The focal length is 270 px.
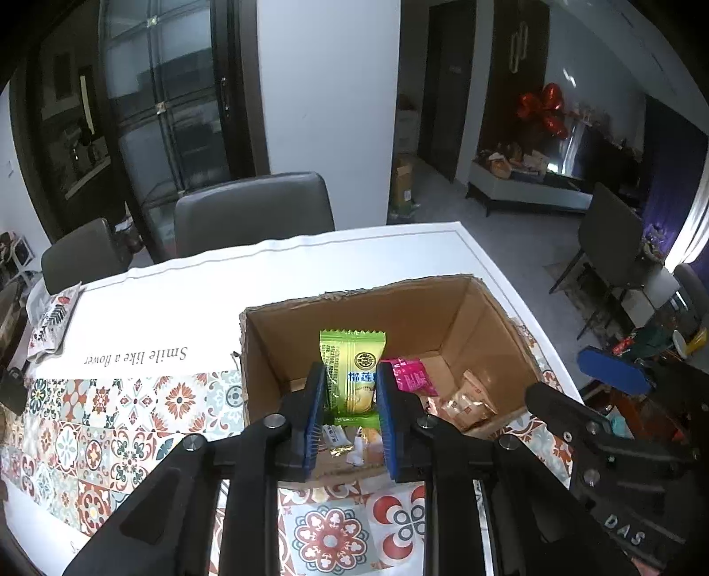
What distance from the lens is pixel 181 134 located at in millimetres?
940

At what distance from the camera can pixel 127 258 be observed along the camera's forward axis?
161.1 centimetres

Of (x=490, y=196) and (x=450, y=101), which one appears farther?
(x=450, y=101)

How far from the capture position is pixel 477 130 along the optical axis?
6.178ft

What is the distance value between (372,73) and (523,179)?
65.95 inches

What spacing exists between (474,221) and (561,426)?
2.244 m

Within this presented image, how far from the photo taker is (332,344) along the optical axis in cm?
12.8

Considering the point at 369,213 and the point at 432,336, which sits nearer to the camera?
the point at 432,336

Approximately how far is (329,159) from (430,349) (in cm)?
110.9

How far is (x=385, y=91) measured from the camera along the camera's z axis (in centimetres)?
94.6

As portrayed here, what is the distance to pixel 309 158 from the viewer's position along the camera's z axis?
1137 mm

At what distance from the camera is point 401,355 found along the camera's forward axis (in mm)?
348

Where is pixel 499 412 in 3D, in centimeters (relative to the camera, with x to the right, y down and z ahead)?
(15.9, 11.9, 24.5)

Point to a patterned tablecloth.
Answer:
(110, 411)

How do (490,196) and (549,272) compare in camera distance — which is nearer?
(549,272)

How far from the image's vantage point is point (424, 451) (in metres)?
0.070

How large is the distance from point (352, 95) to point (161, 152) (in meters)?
0.973

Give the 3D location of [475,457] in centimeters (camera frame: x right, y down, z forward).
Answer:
(3.7, 4.7, 6.5)
